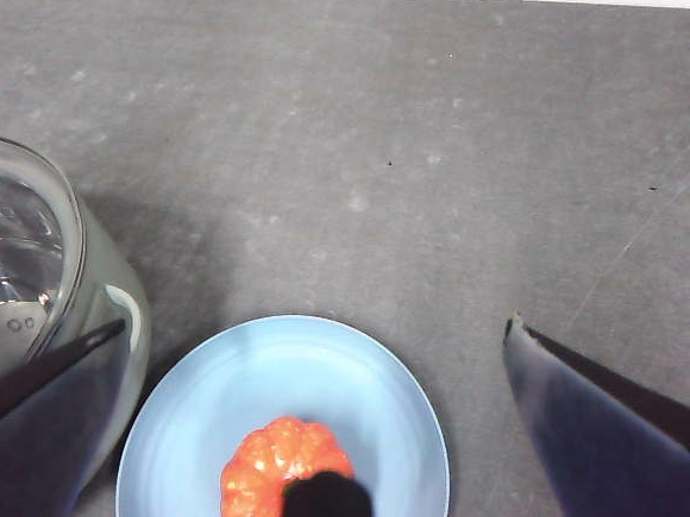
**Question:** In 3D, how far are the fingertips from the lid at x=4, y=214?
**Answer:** ~31.8 cm

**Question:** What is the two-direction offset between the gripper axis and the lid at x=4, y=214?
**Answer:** left 21.3 cm, down 5.0 cm

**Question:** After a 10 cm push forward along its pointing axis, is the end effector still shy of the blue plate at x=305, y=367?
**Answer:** yes

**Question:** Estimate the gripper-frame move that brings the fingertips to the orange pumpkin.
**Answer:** left 1.6 cm, down 14.8 cm, forward 11.7 cm

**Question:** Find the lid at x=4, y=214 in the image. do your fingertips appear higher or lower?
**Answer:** lower

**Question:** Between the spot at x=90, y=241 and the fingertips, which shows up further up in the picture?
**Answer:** the spot at x=90, y=241

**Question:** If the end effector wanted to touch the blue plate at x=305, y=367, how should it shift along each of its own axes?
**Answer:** left 0.9 cm, down 15.7 cm, forward 20.5 cm

